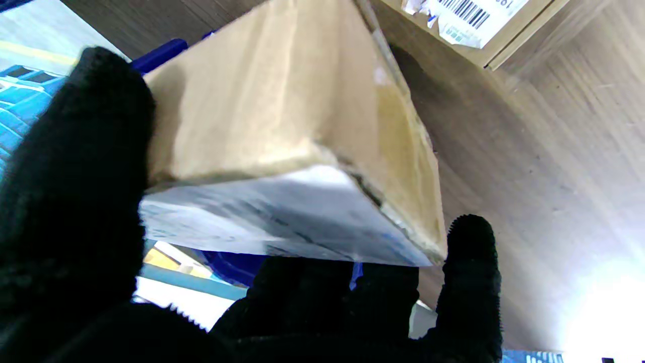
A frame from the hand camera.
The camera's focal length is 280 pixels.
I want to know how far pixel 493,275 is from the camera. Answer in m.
roughly 0.114 m
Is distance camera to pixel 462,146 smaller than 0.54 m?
yes
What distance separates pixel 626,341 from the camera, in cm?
roughly 35.9 cm
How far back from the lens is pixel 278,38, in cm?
roughly 5.9 cm
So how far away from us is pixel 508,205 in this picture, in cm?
roughly 29.3 cm
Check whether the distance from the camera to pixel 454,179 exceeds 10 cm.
yes
